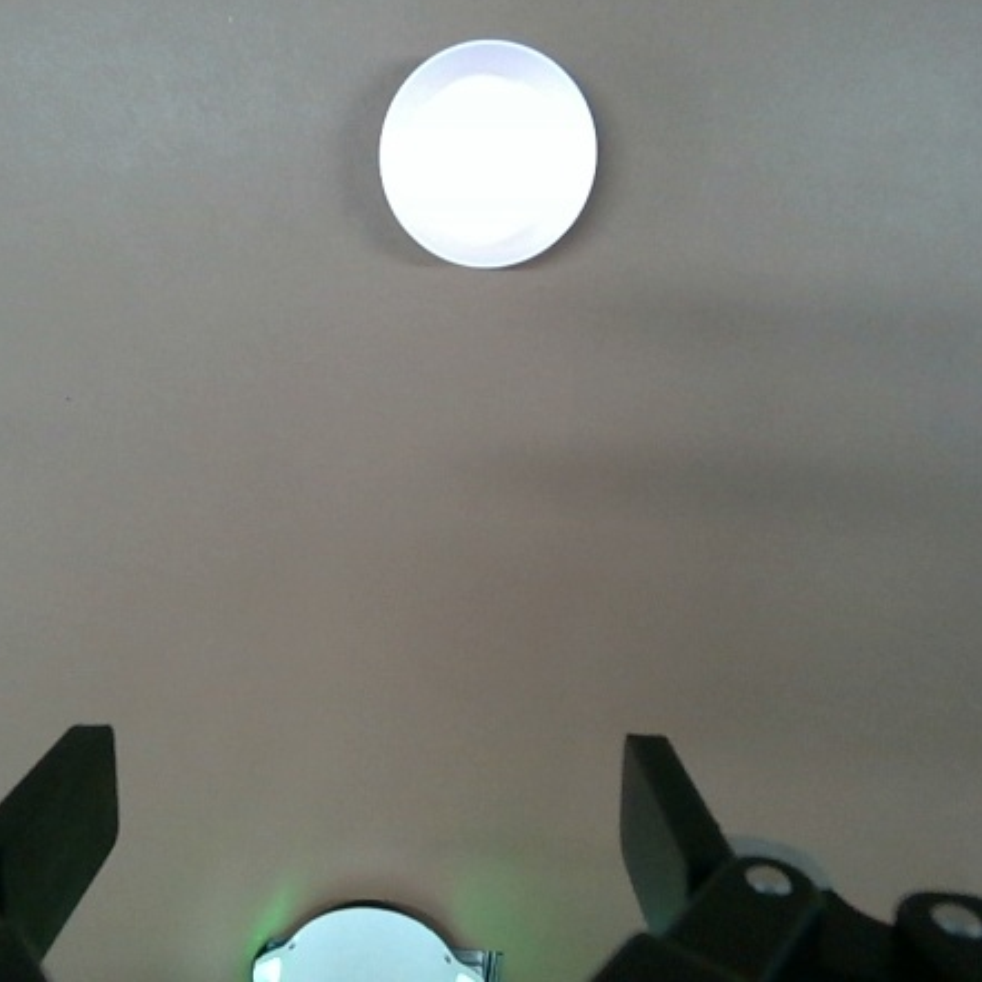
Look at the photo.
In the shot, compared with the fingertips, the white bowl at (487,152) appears higher.
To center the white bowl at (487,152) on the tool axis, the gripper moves 1.9 in to the right and 8.4 in up.
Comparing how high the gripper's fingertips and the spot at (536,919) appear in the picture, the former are higher.
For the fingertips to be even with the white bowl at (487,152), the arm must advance 14.5 in.
